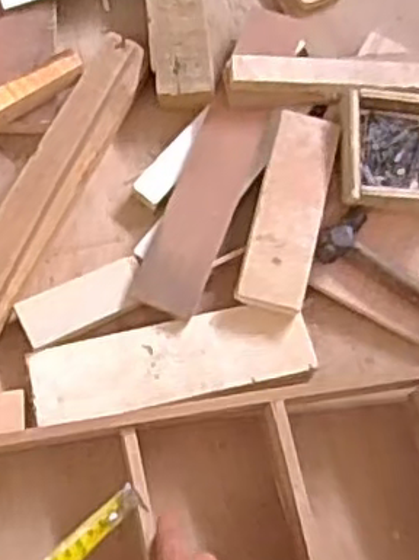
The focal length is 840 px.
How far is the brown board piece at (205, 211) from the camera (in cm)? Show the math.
Endpoints: (251, 109), (157, 311)
Actual size ≈ 20.9 cm
Size in the image = √((251 - 157)² + (311 - 109)²) = 223 px
Distance from the camera = focal length · actual size / size in the image = 840 · 20.9 / 223 = 78.7 cm
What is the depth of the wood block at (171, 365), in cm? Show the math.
Endpoints: (31, 393), (308, 333)
Actual size ≈ 24.9 cm
Size in the image = √((308 - 31)² + (393 - 333)²) = 283 px
Distance from the camera = focal length · actual size / size in the image = 840 · 24.9 / 283 = 73.9 cm
